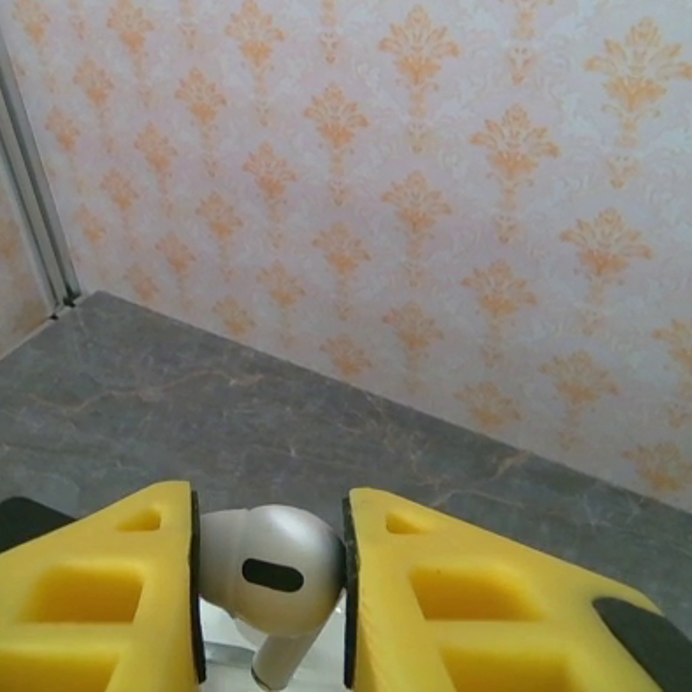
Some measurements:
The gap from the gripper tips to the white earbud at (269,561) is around 1 cm.
